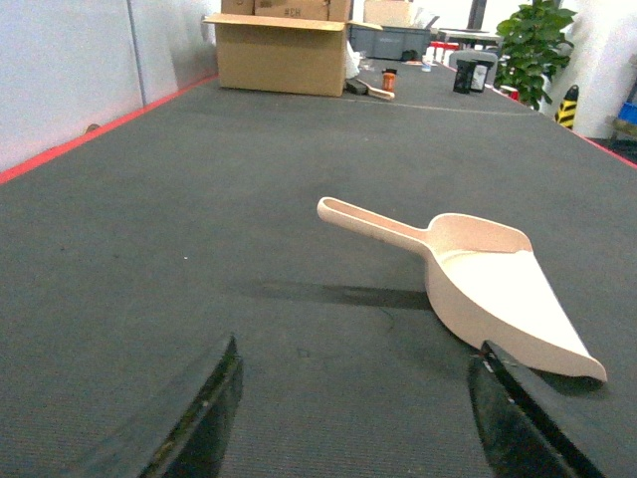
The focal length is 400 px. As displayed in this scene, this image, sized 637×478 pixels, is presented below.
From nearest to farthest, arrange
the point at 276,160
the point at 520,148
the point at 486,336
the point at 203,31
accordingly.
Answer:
the point at 486,336
the point at 276,160
the point at 520,148
the point at 203,31

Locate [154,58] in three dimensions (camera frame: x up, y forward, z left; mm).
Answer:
(585, 1226, 535)

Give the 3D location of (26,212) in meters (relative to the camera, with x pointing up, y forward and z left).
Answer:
(0.051, 0.576, 0.438)

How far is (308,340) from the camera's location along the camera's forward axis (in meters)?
0.387

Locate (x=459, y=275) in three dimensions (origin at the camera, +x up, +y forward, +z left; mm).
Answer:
(-33, 485, -159)

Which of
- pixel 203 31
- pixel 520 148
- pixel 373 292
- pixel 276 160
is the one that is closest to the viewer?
pixel 373 292

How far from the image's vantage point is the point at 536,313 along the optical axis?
0.432m

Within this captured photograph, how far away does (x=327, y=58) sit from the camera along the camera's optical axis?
4.545ft

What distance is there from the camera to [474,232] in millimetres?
524

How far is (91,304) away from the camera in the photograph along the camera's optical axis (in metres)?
0.412

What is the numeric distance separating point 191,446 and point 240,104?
1319mm

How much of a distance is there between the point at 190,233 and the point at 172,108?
78.0 cm

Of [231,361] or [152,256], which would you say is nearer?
[231,361]

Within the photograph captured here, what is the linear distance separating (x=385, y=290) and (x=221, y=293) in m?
0.184

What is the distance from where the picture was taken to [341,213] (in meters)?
0.421

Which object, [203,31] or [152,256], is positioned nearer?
[152,256]

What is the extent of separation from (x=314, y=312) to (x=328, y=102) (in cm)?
111.9

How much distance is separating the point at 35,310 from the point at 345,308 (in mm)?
315

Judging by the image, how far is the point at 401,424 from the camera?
0.313 m

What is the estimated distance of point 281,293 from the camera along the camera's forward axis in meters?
0.447

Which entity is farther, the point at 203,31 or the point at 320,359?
the point at 203,31

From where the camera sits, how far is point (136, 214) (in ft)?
1.934

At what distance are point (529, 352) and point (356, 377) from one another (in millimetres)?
154
